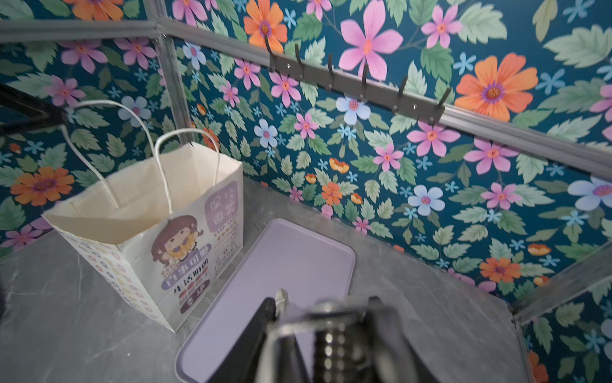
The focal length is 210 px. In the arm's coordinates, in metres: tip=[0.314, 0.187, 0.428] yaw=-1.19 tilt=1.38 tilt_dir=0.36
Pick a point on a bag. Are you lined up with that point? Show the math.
Bag: pixel (166, 261)
Where the gripper would land if lowered vertically: below the picture
Gap right in the picture: about -0.199 m
Gap up in the picture: about 0.145 m
Picture right, in the arm's axes = (cos(yaw), sin(yaw)) = (cos(-1.19), sin(-1.19)) = (0.372, -0.928)
Picture up, in the arm's axes = (-sin(yaw), cos(yaw)) = (0.928, 0.372)
Move = gap right * picture right + gap up * picture up = -0.199 * (0.372, -0.928) + 0.145 * (0.928, 0.372) = (0.061, 0.239) m
Target = tip + move = (0.314, 0.187) + (0.061, 0.239) = (0.375, 0.426) m
Length of the move = sqrt(0.061^2 + 0.239^2) = 0.247 m
Lined up (within 0.02 m)? 0.247 >= 0.02, so no
